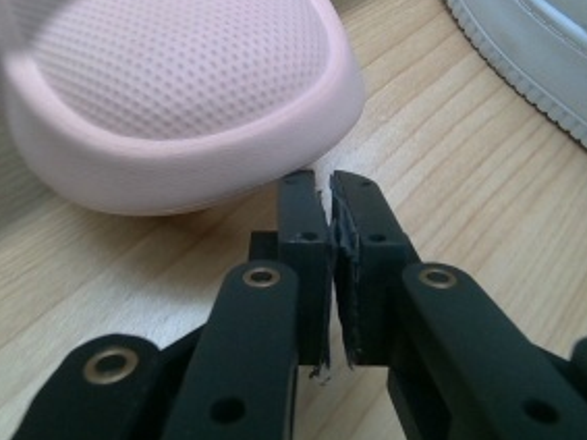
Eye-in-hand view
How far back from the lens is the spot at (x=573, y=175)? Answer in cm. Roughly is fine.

16cm or so.

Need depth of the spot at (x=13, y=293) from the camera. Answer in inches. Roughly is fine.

It's about 5in away.

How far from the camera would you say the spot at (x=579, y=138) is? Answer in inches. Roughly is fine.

6in from the camera.

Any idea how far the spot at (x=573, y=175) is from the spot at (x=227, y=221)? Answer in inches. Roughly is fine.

Around 5in, point to point.

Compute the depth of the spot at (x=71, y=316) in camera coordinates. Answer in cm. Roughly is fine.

Roughly 11cm from the viewpoint.

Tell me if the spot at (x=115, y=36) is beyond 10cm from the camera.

nope

